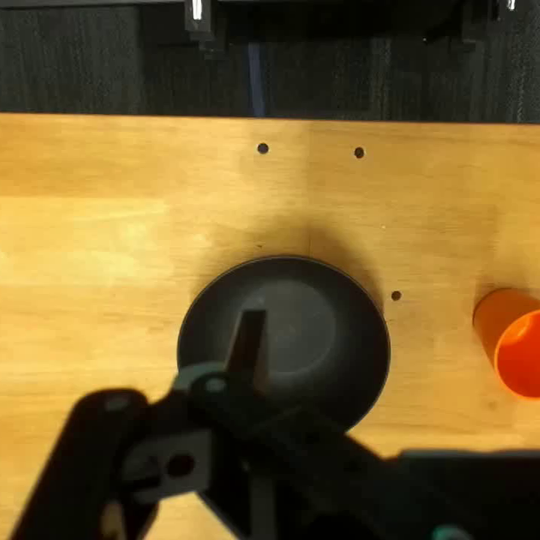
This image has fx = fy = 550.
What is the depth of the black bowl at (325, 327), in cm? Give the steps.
Physical span ≈ 16.8 cm
Opposite edges: (199, 295), (389, 365)
Span in pixels = √((389 - 199)² + (365 - 295)²) = 202 px
Distance from the camera = focal length × physical span / span in pixels = 550 × 16.8 / 202 = 45.7 cm
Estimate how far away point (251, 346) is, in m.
0.133
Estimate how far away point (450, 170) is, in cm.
47.2
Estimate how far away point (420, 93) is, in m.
1.149
